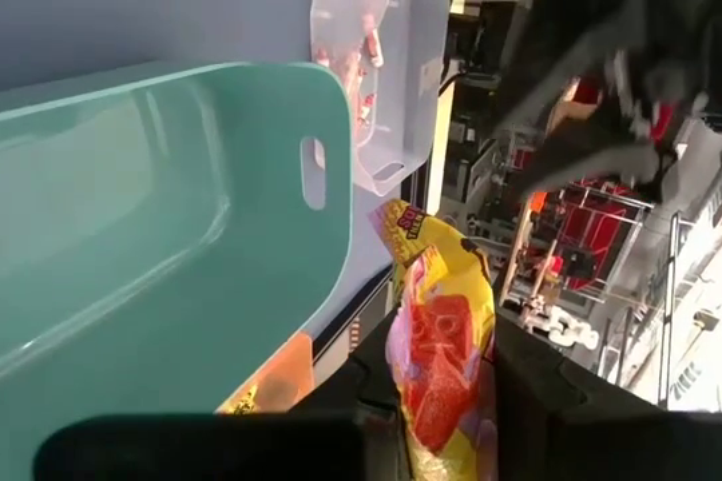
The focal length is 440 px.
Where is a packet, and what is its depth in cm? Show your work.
Location: (440, 334)
Endpoints: (387, 345), (492, 334)
Apparent size = sqrt((492 - 387)^2 + (345 - 334)^2) = 106 px
Real size ≈ 2.0 cm
Distance = focal length * real size / apparent size = 440 * 2.0 / 106 = 8.3 cm
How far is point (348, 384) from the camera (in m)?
0.064
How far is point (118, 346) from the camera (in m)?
0.288
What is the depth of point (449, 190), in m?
2.389
